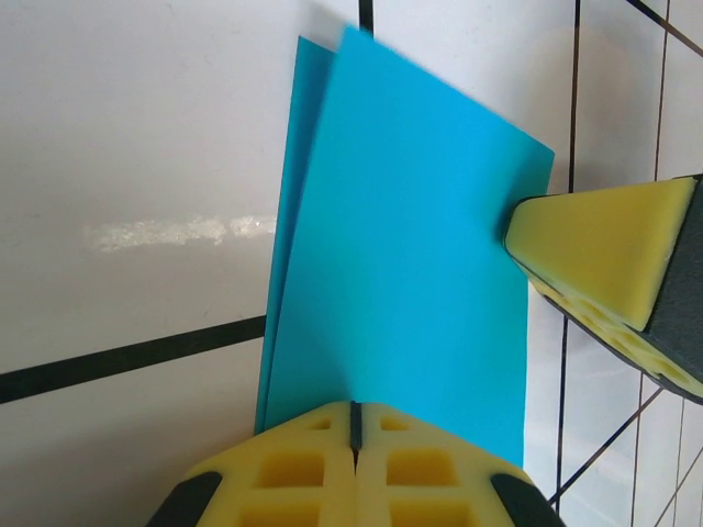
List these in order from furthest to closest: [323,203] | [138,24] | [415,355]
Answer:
[415,355] > [323,203] > [138,24]

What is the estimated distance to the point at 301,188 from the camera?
0.273ft

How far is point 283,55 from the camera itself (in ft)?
0.256

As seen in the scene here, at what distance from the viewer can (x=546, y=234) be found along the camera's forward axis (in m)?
0.113

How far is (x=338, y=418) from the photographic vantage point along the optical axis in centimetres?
8.2

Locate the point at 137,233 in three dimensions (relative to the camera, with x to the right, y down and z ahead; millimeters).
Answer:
(-32, -5, 65)

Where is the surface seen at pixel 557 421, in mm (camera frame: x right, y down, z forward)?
(82, 61, 170)

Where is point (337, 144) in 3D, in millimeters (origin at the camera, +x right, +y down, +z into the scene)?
(-2, -24, 87)

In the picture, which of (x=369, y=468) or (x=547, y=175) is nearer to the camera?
(x=369, y=468)

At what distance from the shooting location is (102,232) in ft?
0.204

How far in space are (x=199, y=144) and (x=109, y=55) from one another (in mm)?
17

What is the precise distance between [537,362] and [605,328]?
3.7 centimetres

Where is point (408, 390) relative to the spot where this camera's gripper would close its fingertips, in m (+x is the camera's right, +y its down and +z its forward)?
(0.013, -0.003, 0.014)

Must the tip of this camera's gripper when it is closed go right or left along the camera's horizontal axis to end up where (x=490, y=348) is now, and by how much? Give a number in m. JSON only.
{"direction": "right", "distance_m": 0.041}

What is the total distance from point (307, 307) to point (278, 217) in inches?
0.74

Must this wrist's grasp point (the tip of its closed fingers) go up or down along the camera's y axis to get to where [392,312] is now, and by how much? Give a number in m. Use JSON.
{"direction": "up", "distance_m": 0.023}

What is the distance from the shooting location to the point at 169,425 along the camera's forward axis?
0.233 feet

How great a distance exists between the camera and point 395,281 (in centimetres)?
10.1

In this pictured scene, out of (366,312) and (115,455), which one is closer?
(115,455)

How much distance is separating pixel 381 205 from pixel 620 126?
147mm

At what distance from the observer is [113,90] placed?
0.061 m

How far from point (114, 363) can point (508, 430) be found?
124 mm

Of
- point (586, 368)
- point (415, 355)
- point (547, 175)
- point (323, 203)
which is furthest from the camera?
point (586, 368)

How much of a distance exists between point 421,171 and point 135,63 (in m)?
0.063

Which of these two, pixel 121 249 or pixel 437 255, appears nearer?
pixel 121 249

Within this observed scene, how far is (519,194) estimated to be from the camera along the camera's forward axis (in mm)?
132

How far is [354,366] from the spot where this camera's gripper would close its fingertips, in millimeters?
12
